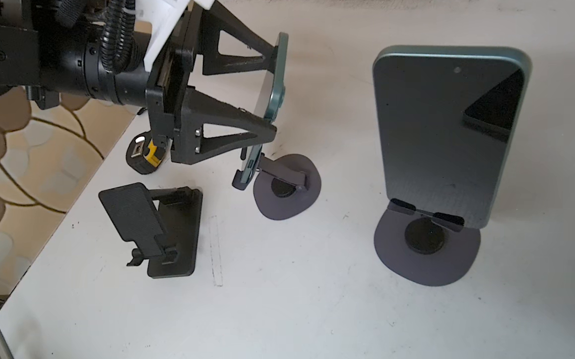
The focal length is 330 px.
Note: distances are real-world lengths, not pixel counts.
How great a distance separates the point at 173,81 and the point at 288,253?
0.21 m

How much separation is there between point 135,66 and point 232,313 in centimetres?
25.7

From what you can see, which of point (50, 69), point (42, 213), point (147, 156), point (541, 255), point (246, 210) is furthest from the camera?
point (42, 213)

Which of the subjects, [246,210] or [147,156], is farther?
[147,156]

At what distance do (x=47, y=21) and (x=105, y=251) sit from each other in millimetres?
329

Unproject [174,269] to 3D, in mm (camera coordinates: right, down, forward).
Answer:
(-145, 109, 403)

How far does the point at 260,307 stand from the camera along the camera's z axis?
0.35 m

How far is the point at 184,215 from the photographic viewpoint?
0.44m

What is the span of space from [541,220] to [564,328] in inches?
3.23

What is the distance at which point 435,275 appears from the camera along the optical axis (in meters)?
0.32

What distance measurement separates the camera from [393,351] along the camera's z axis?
1.001 ft

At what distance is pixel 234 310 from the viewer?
0.36 metres

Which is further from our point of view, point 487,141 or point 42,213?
point 42,213

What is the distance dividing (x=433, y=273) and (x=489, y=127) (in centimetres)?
16.2

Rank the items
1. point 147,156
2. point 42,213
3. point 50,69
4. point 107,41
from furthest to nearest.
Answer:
point 42,213 > point 147,156 > point 50,69 > point 107,41

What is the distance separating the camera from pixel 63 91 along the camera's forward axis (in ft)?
0.83

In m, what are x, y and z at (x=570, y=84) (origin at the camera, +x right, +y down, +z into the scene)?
(0.259, -0.082, 0.375)

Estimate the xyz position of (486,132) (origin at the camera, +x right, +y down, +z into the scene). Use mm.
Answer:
(105, -23, 208)

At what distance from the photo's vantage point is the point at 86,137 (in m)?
0.59

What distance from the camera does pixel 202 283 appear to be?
0.39m

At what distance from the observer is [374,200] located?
37.6 centimetres

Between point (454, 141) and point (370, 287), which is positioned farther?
point (370, 287)

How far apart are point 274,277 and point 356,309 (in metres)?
0.09
